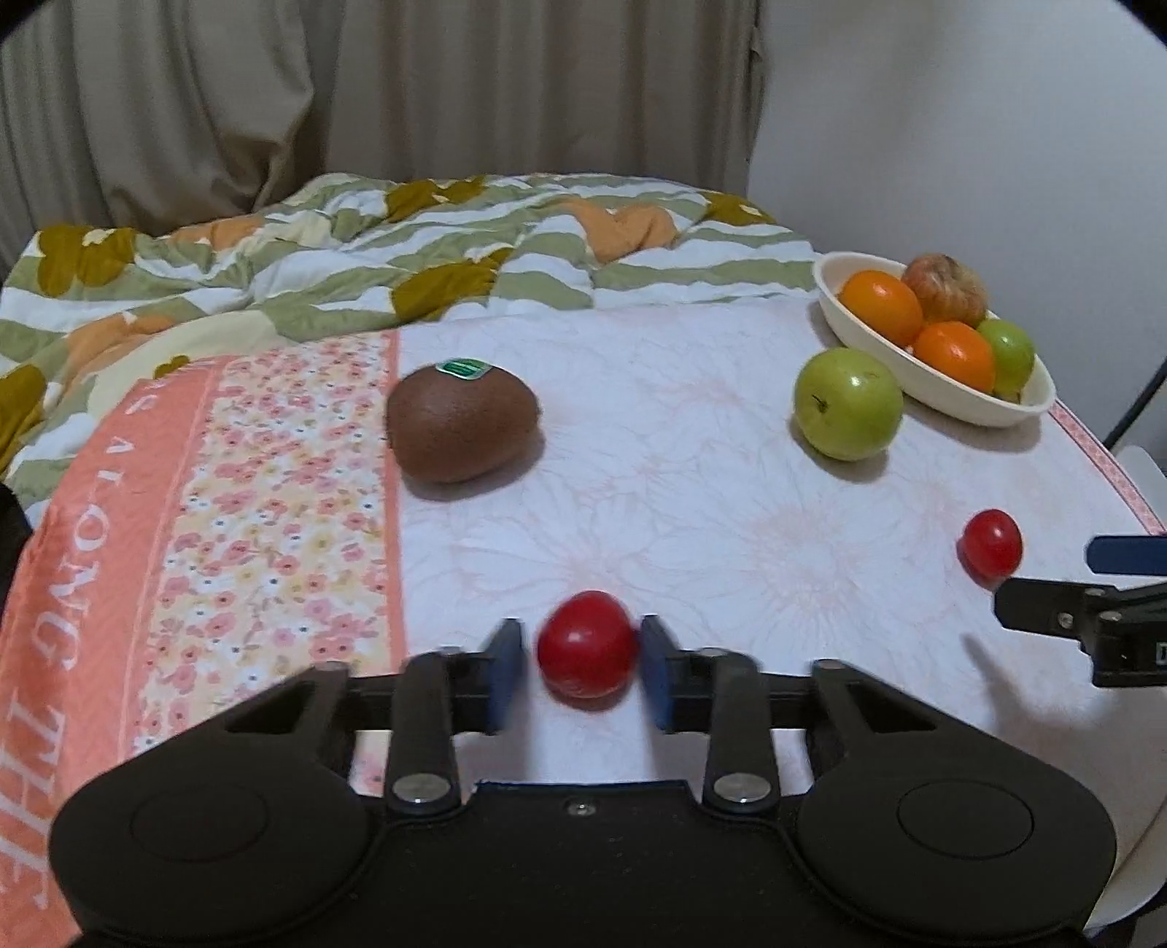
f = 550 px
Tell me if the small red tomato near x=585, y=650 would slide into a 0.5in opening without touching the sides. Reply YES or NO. NO
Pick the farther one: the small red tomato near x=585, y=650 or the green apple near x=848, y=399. green apple
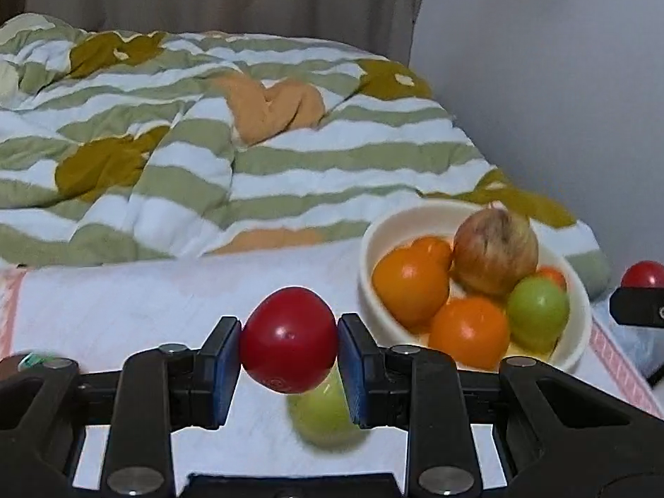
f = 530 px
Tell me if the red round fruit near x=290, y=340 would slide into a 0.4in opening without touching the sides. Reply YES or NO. NO
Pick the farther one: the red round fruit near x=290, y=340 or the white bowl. white bowl
